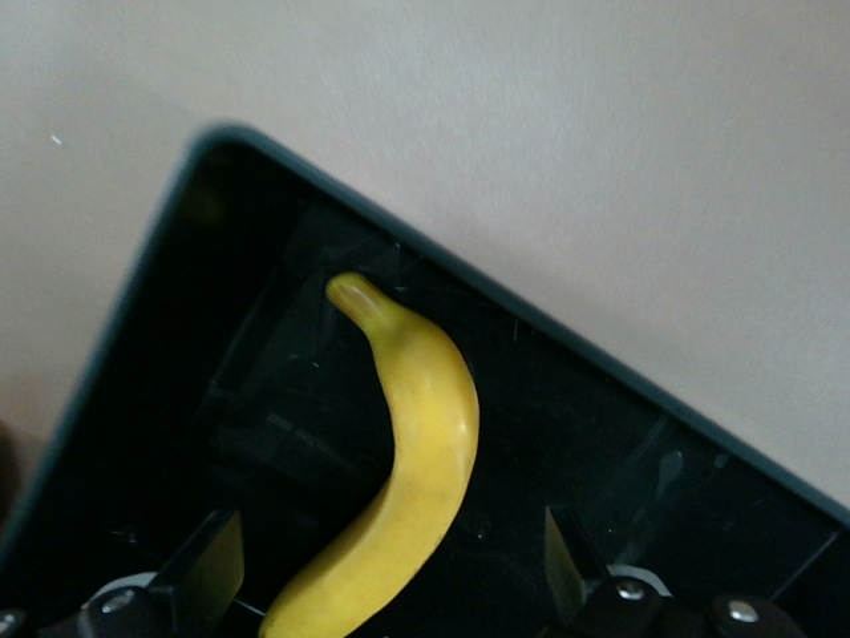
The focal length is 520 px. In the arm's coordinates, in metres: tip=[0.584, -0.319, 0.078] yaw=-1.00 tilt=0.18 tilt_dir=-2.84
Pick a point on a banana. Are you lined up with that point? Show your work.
Banana: pixel (373, 558)
Where the gripper would land: (409, 443)
Gap right in the image ≈ -0.017 m
Gap up in the image ≈ -0.054 m
Image right, in the arm's axes = (cos(yaw), sin(yaw)) = (cos(-1.00), sin(-1.00)) = (0.540, -0.841)
Image up, in the arm's axes = (-sin(yaw), cos(yaw)) = (0.841, 0.540)
Move = gap right · image right + gap up · image up = -0.017 · (0.540, -0.841) + (-0.054) · (0.841, 0.540) = (-0.055, -0.015) m
Goal = tip + move = (0.584, -0.319) + (-0.055, -0.015) = (0.529, -0.334) m
Length of the move = √((-0.055)² + (-0.015)²) = 0.057 m
Lined up (within 0.02 m)? 0.057 ≥ 0.02, so no
